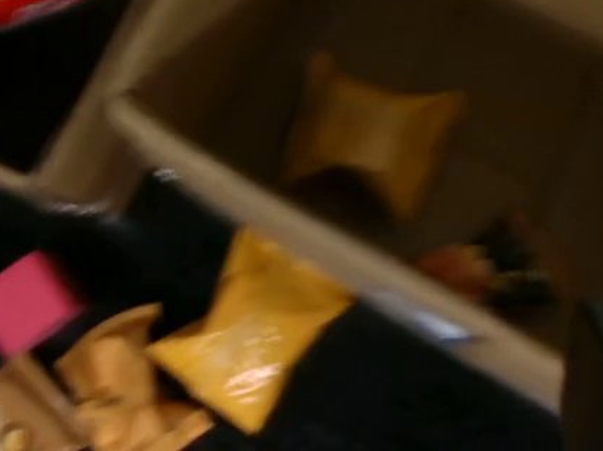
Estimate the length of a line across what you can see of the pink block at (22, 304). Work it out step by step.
Actual span ~ 3.9 cm
Edge pixels: (1, 274), (46, 337)
Span in pixels = sqrt((46 - 1)**2 + (337 - 274)**2) = 77 px
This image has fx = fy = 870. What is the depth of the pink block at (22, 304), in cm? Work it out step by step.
Distance from the camera = focal length * actual span / span in pixels = 870 * 3.9 / 77 = 44.1 cm
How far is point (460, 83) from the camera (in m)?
0.486
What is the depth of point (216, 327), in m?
0.441
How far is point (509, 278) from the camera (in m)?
0.457
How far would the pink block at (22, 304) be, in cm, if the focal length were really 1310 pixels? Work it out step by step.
Distance from the camera = focal length * actual span / span in pixels = 1310 * 3.9 / 77 = 66.4 cm
